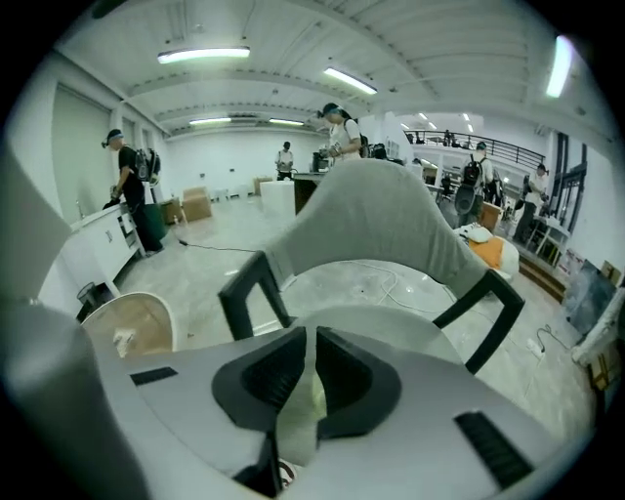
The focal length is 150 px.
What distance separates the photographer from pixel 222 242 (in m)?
1.718

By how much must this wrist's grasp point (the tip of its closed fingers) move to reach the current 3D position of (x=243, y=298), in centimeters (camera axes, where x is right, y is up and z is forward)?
(-8.5, -0.4, 7.8)

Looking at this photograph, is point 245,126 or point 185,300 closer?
point 185,300

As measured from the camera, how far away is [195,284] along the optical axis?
1.044 metres

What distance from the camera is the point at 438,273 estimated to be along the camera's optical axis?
1.056 ft

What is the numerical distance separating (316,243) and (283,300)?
28.51 inches

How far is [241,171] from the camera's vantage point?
4.789m

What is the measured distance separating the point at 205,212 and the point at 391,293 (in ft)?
12.053

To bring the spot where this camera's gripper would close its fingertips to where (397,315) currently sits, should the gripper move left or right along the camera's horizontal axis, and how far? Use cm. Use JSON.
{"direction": "right", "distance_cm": 23.9}

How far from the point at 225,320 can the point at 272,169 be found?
19.854 ft

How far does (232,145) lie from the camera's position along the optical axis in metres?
4.212

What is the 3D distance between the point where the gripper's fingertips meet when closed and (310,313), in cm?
27.4

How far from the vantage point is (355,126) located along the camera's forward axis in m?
1.316

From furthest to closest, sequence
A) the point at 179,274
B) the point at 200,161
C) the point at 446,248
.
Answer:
1. the point at 200,161
2. the point at 179,274
3. the point at 446,248

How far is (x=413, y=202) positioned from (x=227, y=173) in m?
6.127

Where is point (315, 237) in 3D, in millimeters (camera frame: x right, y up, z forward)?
(9, 42, 347)

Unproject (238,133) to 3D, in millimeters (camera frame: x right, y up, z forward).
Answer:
(-2656, 4437, 4114)

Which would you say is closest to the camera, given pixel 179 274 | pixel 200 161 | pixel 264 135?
pixel 179 274

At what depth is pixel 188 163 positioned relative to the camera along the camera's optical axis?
12.077 ft

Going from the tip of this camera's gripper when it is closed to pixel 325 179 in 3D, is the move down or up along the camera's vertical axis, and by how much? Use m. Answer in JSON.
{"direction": "up", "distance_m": 0.240}

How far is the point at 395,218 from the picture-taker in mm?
353

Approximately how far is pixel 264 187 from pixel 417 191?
343.8 cm

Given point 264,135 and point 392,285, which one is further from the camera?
point 264,135

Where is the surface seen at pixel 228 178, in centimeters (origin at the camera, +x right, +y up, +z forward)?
(-309.8, 286.0, 464.9)

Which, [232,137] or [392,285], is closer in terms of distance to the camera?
[392,285]

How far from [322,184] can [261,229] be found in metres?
1.958

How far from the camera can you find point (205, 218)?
2785 millimetres
